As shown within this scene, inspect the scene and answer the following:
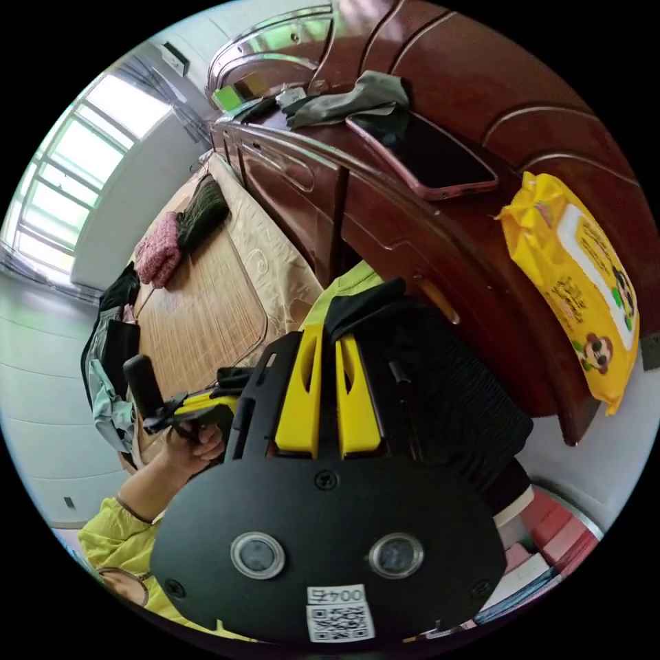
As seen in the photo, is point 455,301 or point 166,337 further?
point 166,337

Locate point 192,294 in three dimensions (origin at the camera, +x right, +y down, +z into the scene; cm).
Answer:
(-64.3, -18.0, 75.2)

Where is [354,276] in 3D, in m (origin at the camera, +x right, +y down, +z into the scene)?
(0.042, -0.096, 0.318)

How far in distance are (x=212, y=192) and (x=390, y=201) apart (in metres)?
1.142

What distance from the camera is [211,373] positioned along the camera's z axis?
636 mm

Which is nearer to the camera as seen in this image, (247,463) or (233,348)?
(247,463)

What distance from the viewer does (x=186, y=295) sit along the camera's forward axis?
2.523 ft

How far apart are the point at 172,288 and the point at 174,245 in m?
0.233

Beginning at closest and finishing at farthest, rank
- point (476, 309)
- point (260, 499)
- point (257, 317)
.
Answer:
point (260, 499), point (476, 309), point (257, 317)

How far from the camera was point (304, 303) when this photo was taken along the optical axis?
0.508 metres

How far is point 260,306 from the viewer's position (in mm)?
614

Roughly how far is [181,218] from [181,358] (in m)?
0.884

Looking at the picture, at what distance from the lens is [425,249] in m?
0.169

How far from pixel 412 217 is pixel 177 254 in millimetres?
1123

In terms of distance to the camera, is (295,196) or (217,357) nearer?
(295,196)

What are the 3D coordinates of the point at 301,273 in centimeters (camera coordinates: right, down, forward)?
(-7.6, -15.7, 49.0)

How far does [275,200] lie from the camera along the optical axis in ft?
1.609

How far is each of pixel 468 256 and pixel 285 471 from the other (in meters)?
0.185

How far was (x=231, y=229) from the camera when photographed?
2.421 feet

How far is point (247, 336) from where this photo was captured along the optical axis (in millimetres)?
613

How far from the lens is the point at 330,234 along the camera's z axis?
306 mm

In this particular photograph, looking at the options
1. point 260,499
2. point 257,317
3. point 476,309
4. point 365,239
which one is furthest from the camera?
point 257,317
